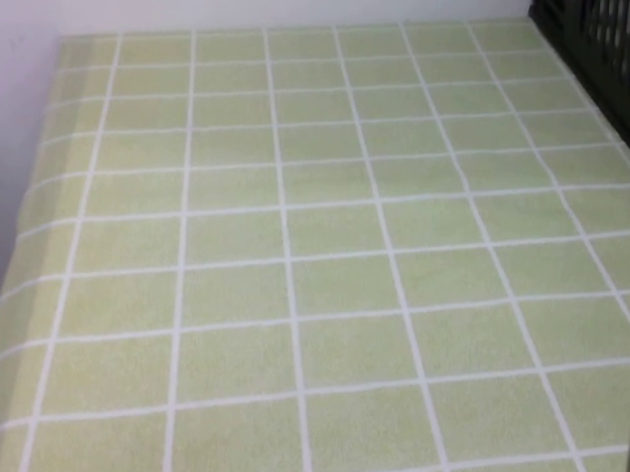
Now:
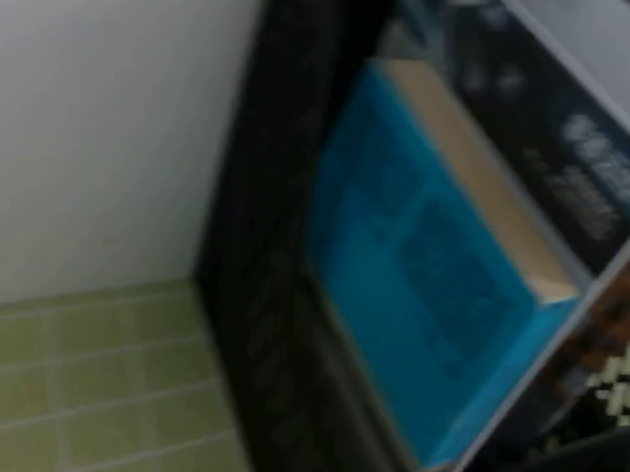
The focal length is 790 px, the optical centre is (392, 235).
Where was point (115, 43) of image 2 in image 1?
out of view
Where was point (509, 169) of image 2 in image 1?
out of view
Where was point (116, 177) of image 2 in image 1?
out of view
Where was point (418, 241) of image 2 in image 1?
out of view
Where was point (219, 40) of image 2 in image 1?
out of view
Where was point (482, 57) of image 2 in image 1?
out of view
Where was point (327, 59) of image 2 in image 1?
out of view
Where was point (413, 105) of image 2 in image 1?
out of view
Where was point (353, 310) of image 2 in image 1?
out of view
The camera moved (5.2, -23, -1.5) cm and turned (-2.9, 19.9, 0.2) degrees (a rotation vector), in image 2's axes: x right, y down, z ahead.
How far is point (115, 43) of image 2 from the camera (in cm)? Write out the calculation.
In image 1: out of view, so can't triangulate
Estimated depth: about 43.5 cm
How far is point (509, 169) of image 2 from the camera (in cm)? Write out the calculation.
In image 1: out of view, so can't triangulate
Estimated depth: about 38.0 cm
